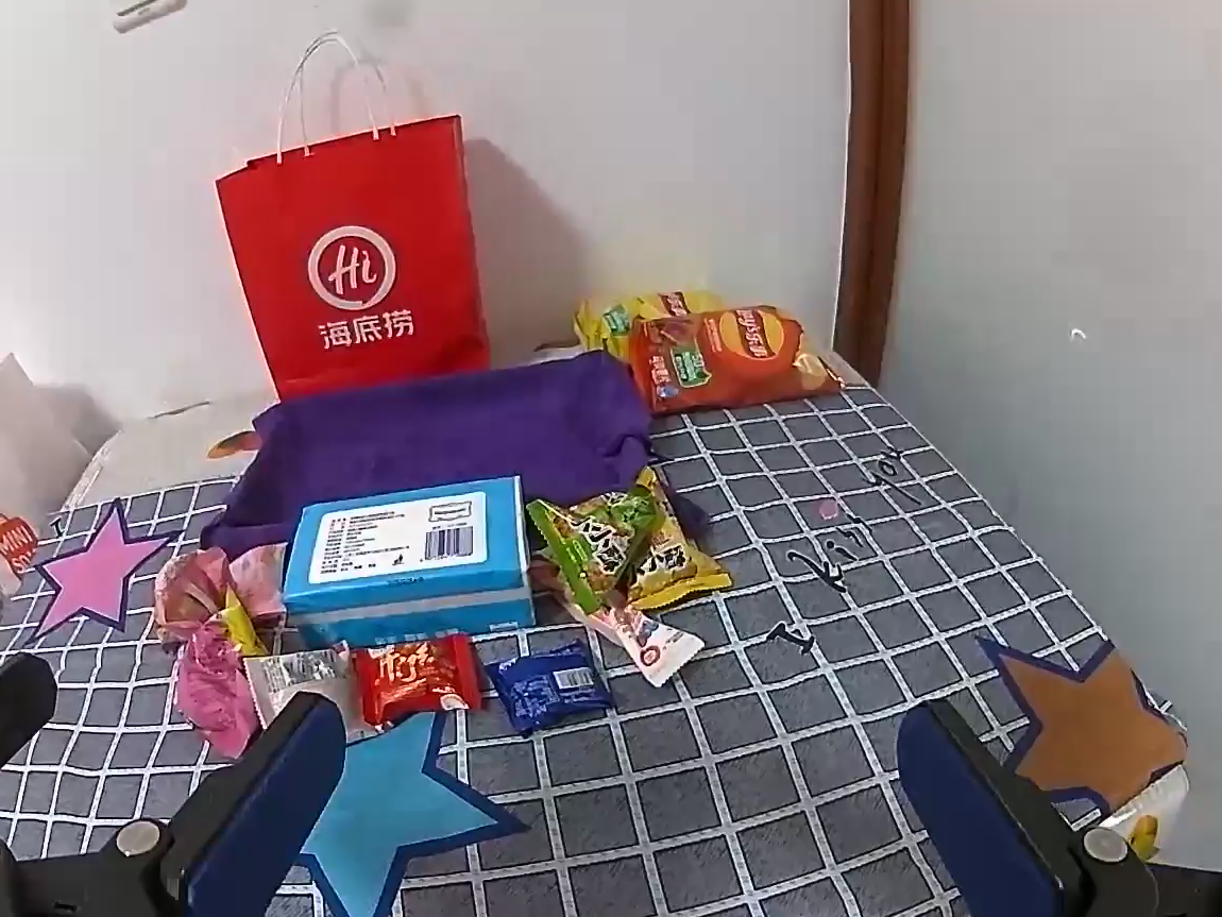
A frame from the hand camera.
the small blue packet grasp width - 5.7 centimetres
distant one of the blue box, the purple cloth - The purple cloth
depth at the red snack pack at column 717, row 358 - 59.1 centimetres
